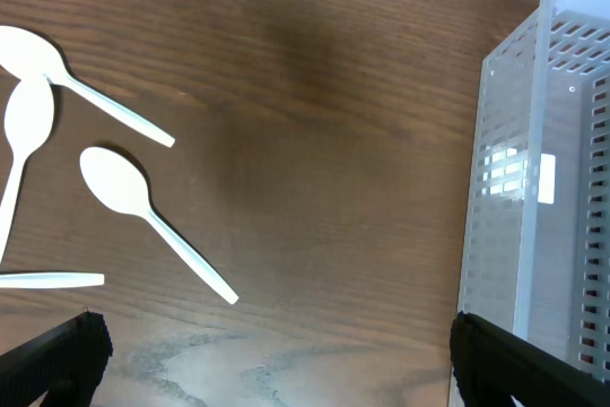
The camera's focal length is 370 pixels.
[request] Distance from the jaw tips to the white spoon at pixel (22,51) along the approach axis? Use centimetres. Leave out the unit.
[reply] 25.4
[request] Am I, at my fingertips, closer than 12 centimeters to the white plastic utensil at pixel (29,107)?
[reply] No
[request] In this picture, the white spoon at pixel (22,51) is left of the gripper or right?
[reply] left
